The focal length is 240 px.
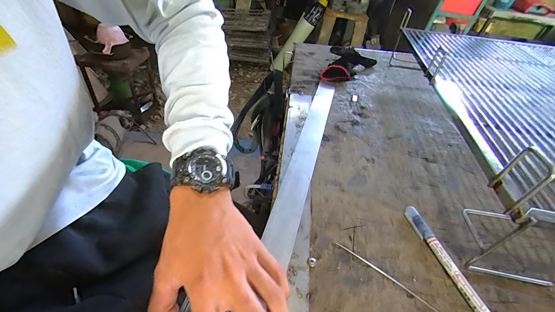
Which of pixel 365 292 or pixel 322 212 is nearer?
pixel 365 292

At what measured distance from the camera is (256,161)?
46.12 inches

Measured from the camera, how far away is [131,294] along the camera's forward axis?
30.0 centimetres

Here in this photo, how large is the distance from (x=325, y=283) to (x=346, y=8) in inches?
87.45

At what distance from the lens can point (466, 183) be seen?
0.383 metres

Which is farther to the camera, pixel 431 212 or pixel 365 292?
pixel 431 212

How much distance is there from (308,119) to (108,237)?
1.238 feet

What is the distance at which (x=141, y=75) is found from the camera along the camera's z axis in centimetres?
219.3

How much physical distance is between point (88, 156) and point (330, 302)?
0.366 metres

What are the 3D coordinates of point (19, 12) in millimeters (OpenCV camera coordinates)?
(-182, -101, 170)

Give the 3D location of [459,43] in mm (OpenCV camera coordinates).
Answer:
(491, -305, 650)

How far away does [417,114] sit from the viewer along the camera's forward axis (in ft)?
1.740

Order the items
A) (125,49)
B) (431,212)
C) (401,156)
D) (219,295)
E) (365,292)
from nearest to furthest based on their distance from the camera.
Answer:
(219,295) → (365,292) → (431,212) → (401,156) → (125,49)

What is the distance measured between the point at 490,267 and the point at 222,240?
31.7 cm

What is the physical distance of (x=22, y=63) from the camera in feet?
0.597

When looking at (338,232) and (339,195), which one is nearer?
(338,232)

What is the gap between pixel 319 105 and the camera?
52.1cm

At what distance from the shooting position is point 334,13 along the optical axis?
2.007 meters

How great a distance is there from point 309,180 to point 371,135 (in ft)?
0.596

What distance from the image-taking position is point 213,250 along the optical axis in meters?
0.206

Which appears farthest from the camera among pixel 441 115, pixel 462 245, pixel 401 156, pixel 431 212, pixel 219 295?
pixel 441 115

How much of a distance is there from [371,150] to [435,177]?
0.106 m

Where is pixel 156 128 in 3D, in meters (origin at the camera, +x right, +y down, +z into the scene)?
(-0.875, -0.196, 1.741)
